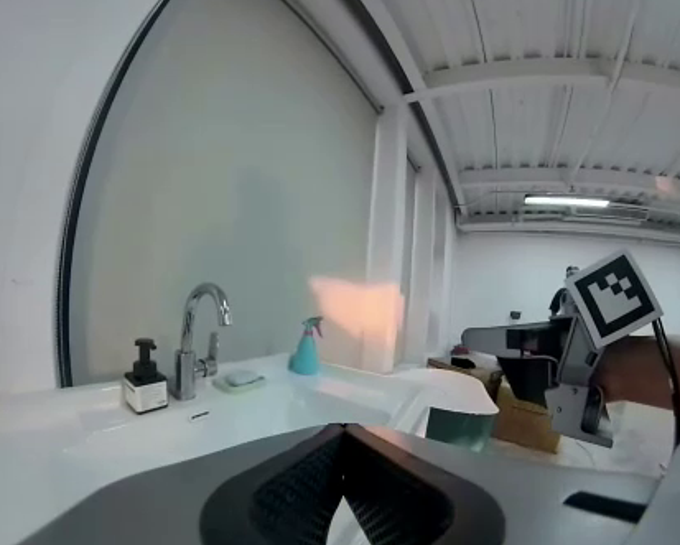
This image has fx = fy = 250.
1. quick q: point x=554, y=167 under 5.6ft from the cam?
no
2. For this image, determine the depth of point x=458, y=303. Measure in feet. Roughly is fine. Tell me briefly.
15ft, roughly.
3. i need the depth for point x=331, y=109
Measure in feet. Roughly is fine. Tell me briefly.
Roughly 4ft.
